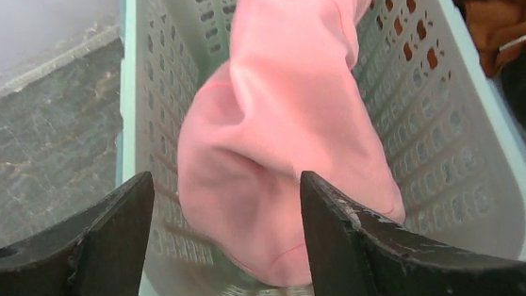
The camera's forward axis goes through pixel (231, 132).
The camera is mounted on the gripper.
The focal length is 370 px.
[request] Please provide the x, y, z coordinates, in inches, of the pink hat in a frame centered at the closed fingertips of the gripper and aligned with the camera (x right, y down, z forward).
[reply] (0.9, -1.1, 0.4)
